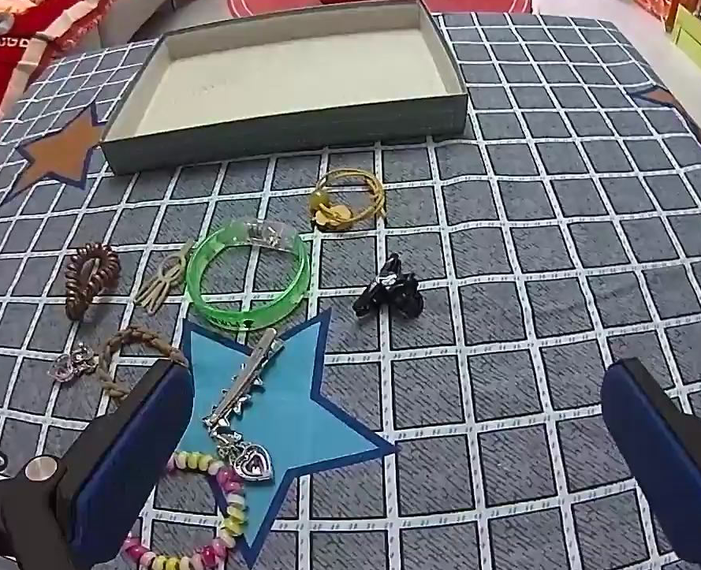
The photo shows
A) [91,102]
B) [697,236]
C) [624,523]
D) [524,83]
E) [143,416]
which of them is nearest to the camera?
[143,416]

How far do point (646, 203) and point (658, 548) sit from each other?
23.1cm

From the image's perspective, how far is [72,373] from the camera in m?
0.25

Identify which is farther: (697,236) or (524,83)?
(524,83)

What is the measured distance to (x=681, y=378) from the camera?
0.706 feet

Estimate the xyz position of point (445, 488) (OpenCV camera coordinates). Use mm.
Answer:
(41, 93, 204)

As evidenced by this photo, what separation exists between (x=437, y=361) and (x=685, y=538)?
18.3 cm

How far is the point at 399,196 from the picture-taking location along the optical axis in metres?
0.32

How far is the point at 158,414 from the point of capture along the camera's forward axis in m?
0.09

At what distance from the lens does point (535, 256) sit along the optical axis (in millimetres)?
276

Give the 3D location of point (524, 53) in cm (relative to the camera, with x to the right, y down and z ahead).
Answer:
(17.4, -23.2, 42.7)

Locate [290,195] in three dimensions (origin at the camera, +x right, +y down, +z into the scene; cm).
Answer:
(-4.1, -6.0, 32.7)

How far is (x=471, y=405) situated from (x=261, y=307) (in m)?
0.12

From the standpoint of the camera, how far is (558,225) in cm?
28.8

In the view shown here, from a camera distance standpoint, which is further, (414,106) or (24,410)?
(414,106)

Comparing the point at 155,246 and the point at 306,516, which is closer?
the point at 306,516

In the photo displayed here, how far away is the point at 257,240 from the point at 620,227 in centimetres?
23.5

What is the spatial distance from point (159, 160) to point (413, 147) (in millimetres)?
198

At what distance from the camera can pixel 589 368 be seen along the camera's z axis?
229 mm

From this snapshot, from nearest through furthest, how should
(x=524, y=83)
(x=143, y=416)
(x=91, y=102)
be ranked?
(x=143, y=416) < (x=524, y=83) < (x=91, y=102)

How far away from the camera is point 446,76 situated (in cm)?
37.9

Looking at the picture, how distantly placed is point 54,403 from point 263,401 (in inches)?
5.23

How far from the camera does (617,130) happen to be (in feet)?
1.12
